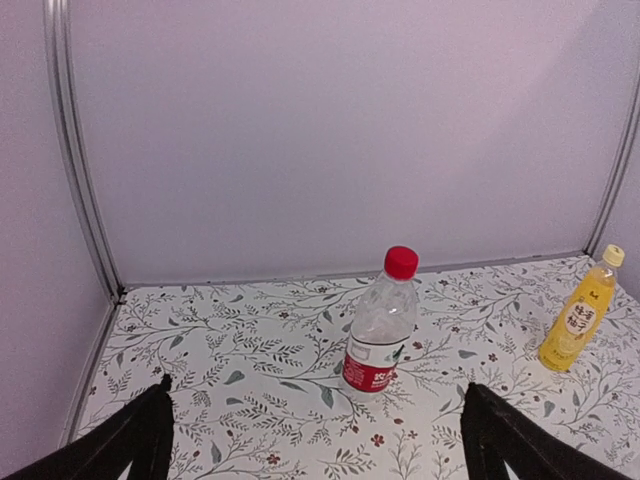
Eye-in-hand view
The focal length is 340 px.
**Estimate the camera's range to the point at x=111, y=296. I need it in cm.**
About 59.5 centimeters.

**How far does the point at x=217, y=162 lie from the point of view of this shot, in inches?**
Roughly 20.5 inches.

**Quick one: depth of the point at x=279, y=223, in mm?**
That's 592 millimeters.

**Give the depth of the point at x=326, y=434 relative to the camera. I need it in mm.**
Roughly 370 millimeters.

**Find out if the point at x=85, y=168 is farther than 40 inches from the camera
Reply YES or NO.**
NO

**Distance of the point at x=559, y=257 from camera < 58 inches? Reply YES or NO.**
YES

